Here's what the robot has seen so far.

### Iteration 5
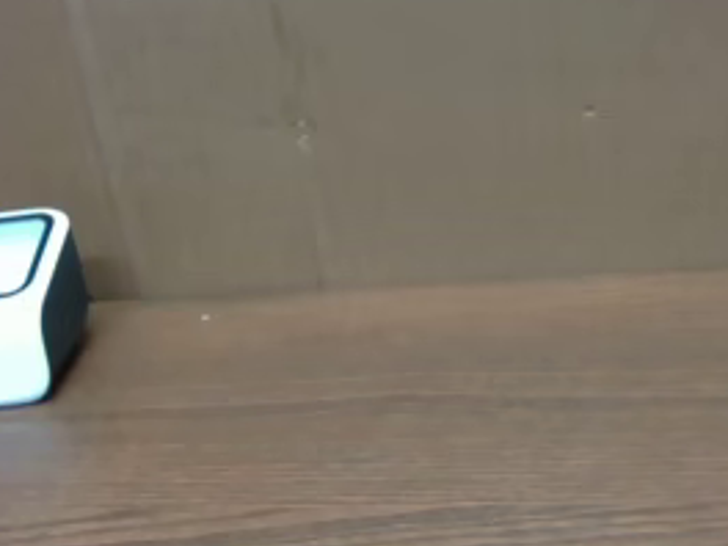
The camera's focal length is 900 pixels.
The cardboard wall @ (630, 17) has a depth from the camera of 54.8 cm.

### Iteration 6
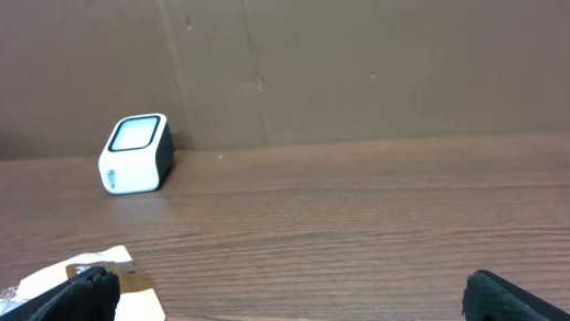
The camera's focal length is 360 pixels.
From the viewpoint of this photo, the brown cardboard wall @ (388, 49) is 54.7 cm away.

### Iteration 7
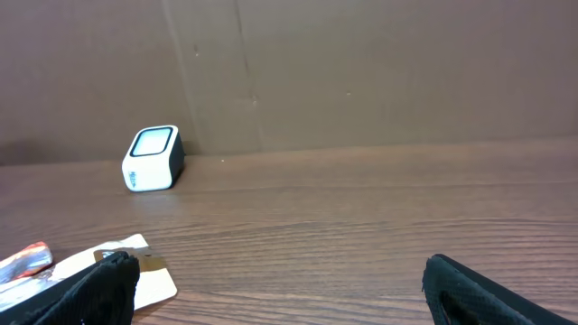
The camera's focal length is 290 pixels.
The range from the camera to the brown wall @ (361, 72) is 55.4 cm.
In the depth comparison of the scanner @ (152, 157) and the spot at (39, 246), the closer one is the spot at (39, 246).
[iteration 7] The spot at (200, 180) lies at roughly 56.8 cm from the camera.
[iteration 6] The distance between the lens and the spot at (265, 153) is 62.4 cm.

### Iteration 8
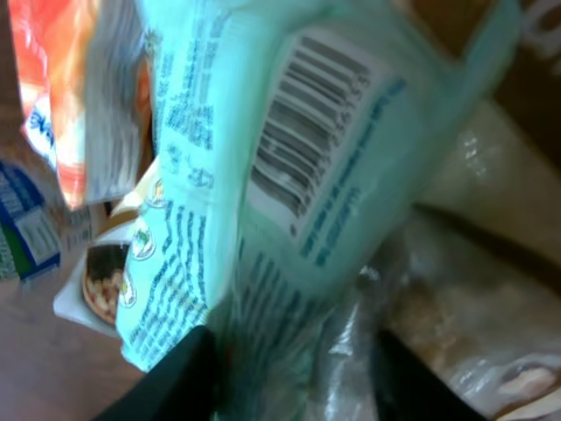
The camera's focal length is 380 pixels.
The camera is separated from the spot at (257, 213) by 7.6 cm.
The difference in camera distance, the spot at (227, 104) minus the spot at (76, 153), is -4.8 cm.

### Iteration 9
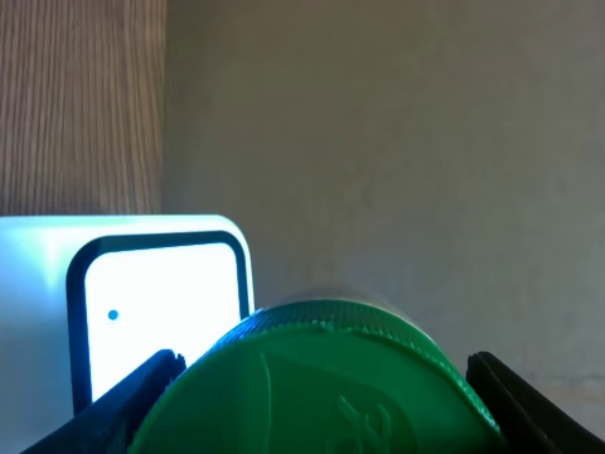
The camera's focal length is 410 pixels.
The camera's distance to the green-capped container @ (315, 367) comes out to 6.5 cm.
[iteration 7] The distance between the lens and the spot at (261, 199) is 47.6 cm.
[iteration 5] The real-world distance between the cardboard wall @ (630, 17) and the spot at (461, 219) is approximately 16.8 cm.
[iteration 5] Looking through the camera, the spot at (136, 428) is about 50.8 cm away.
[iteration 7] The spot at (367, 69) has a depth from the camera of 54.9 cm.
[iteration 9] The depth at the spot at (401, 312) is 24.7 cm.
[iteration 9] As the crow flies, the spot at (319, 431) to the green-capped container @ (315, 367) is 1.0 cm.
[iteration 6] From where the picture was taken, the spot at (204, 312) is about 32.8 cm away.
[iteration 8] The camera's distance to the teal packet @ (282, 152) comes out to 7.1 cm.
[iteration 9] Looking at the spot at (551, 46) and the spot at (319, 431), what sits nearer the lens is the spot at (319, 431).
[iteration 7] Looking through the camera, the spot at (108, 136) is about 70.8 cm away.
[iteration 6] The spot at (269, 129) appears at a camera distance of 64.6 cm.
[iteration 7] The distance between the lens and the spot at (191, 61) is 59.4 cm.
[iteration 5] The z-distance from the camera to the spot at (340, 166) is 62.2 cm.
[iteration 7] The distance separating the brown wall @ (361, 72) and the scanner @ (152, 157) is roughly 42.0 cm.
